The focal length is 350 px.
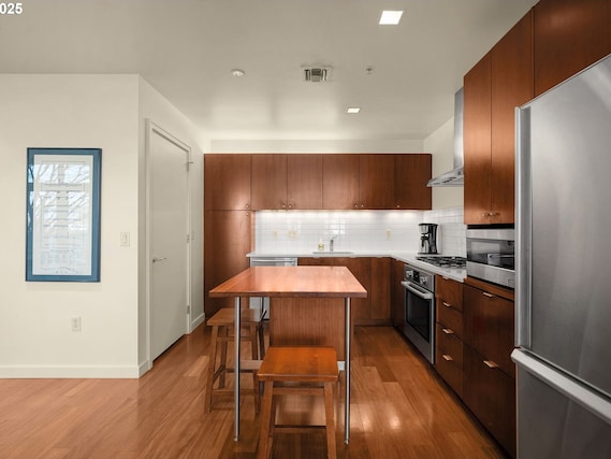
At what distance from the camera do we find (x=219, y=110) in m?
3.86

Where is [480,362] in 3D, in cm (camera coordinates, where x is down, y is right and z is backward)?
(81, 107, -211)

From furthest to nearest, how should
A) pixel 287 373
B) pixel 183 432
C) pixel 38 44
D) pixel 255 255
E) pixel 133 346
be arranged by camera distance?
pixel 255 255 > pixel 133 346 > pixel 38 44 > pixel 183 432 > pixel 287 373

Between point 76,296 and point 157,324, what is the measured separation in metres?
0.73

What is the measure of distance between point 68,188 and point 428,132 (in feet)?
13.5

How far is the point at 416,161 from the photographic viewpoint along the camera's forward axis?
478 centimetres

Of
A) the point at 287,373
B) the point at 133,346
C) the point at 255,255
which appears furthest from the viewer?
the point at 255,255

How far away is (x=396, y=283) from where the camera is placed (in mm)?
4243

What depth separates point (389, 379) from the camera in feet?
9.41

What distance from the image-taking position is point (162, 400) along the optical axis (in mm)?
2576

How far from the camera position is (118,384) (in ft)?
9.42

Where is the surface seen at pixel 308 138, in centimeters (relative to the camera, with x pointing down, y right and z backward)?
(-129, 5, -497)

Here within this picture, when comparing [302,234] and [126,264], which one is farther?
[302,234]

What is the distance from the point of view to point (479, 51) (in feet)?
8.27

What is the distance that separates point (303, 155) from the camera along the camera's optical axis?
189 inches

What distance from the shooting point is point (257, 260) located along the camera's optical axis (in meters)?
4.62

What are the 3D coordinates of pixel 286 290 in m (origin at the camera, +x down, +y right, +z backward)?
(0.33, -0.10, -1.89)

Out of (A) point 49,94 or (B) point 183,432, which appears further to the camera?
(A) point 49,94

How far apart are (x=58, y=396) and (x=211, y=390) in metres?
1.25

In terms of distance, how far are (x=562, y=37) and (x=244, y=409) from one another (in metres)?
2.71

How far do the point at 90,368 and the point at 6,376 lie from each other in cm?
69

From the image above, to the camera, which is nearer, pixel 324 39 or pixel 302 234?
pixel 324 39

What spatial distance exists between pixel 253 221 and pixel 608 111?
4526 millimetres
